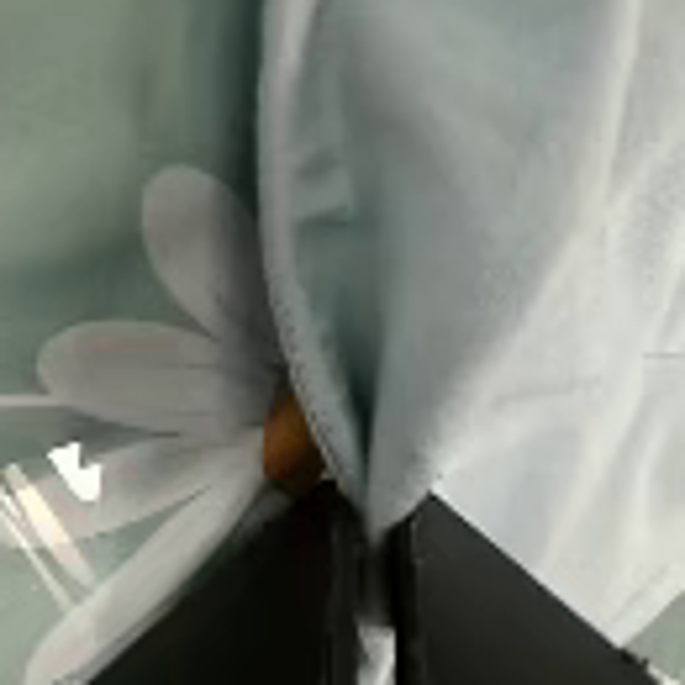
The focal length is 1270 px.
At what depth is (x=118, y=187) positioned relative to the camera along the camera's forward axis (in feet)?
0.456

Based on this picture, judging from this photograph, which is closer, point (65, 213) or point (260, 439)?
point (65, 213)

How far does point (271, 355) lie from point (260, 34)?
4.6 centimetres

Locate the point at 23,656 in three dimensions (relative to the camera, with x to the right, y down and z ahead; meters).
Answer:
(-0.041, 0.040, 0.164)

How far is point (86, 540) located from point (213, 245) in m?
0.042

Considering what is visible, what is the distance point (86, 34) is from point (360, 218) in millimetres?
44

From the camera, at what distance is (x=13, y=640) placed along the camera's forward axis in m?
0.162

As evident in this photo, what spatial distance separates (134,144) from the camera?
138mm

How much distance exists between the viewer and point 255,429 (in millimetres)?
176

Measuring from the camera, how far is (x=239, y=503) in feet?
0.594

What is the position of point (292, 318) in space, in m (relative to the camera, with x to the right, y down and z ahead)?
(-0.006, -0.003, 0.155)

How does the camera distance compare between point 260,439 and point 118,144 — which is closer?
point 118,144

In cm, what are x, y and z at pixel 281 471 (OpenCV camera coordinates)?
(-0.9, 1.9, 18.4)

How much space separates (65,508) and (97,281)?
0.031 meters

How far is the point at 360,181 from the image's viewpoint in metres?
0.157

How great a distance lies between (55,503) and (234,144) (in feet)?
0.160

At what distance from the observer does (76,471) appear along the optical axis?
0.510 ft

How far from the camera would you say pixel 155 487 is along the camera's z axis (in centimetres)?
16.7

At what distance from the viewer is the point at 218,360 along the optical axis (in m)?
0.164

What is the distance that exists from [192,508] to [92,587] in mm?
17
